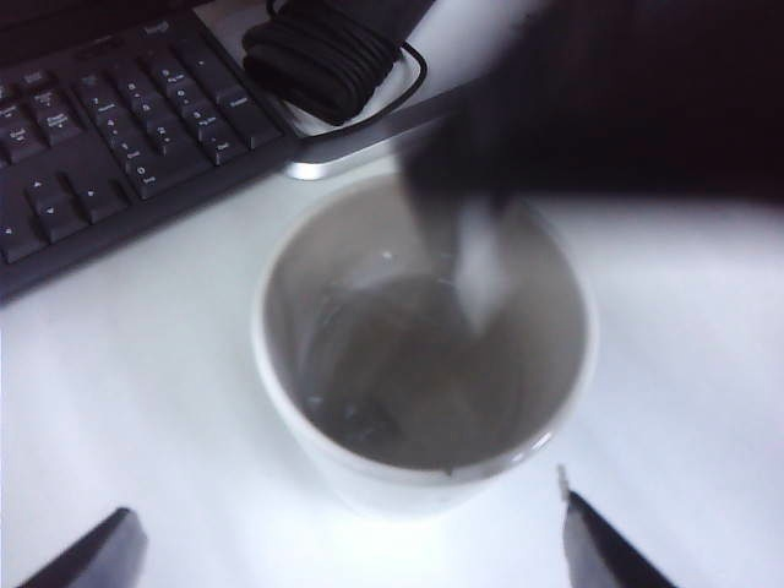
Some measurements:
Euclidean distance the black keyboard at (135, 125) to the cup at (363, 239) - 7.4in
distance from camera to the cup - 6.5in
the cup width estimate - 3.1in
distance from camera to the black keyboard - 11.3in
